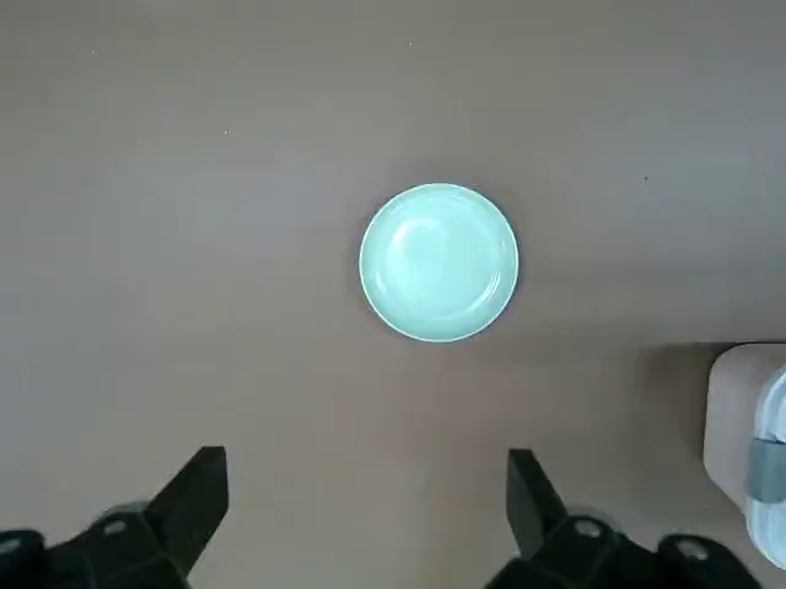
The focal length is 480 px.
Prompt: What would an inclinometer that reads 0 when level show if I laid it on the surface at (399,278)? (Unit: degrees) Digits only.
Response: 2

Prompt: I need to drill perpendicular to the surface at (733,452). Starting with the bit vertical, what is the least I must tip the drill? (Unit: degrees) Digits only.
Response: 78

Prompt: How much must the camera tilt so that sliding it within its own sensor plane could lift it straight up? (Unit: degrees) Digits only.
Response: 82

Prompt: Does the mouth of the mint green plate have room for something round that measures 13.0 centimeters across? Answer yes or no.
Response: Yes.

